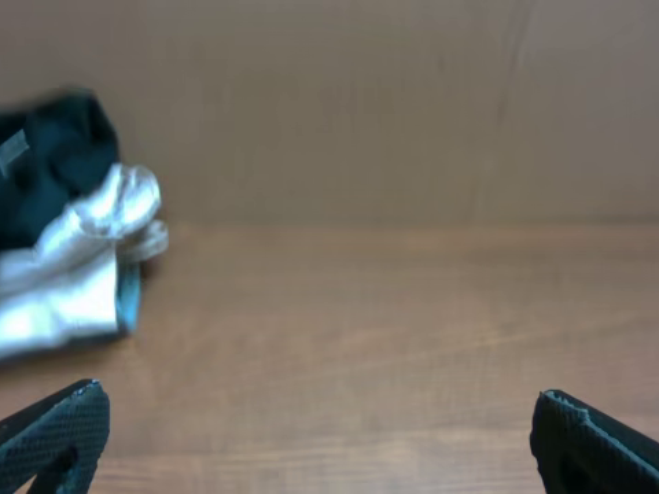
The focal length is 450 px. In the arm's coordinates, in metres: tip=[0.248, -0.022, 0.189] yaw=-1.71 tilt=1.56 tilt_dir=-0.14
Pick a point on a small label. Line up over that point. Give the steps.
Small label: at (15, 146)
Spot straight below the gripper: below the picture
Gap right in the picture: about -0.251 m
Gap up in the picture: about 0.291 m
Picture right, in the arm's axes = (cos(yaw), sin(yaw)) = (cos(-1.71), sin(-1.71)) = (-0.139, -0.990)
Picture up, in the arm's axes = (-sin(yaw), cos(yaw)) = (0.990, -0.139)
Move = gap right * picture right + gap up * picture up = -0.251 * (-0.139, -0.990) + 0.291 * (0.990, -0.139) = (0.323, 0.208) m
New position = tip + move = (0.248, -0.022) + (0.323, 0.208) = (0.571, 0.186) m
Distance to move = sqrt(0.323^2 + 0.208^2) = 0.384 m
Already lined up (within 0.02 m)? 0.384 >= 0.02, so no
